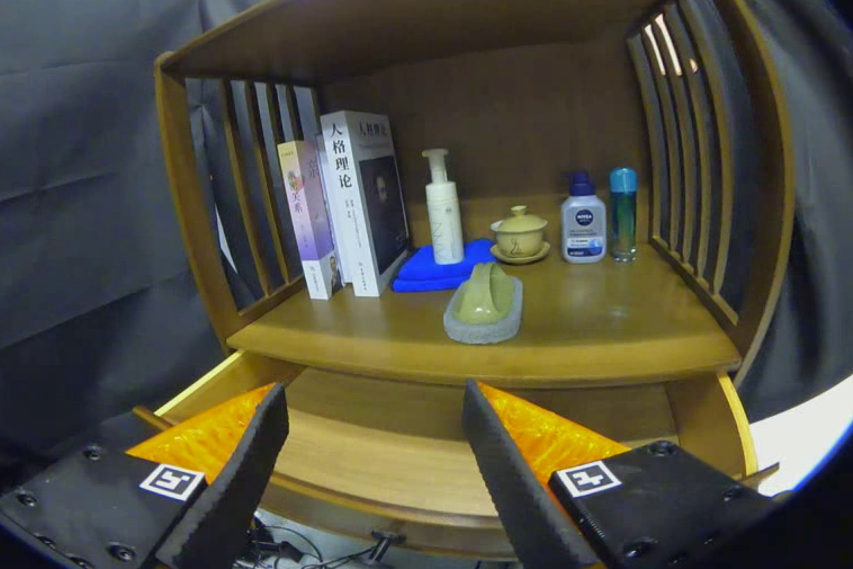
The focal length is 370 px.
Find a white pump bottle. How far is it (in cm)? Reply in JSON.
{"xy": [443, 209], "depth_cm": 48.8}
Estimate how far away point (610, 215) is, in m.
0.45
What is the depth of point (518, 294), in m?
0.33
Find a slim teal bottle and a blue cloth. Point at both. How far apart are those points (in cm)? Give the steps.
Slim teal bottle: pixel (623, 177), depth ≈ 38.9 cm
Blue cloth: pixel (423, 276), depth ≈ 46.3 cm
Gap in the image plane ≈ 29.2 cm
Depth gap = 46.3 - 38.9 = 7.4 cm
Distance = √(gap in the image plane² + depth gap²) = √(29.2² + 7.4²) = 30.1 cm
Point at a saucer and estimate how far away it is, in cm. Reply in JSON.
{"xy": [529, 259], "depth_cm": 47.5}
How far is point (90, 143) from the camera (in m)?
0.68
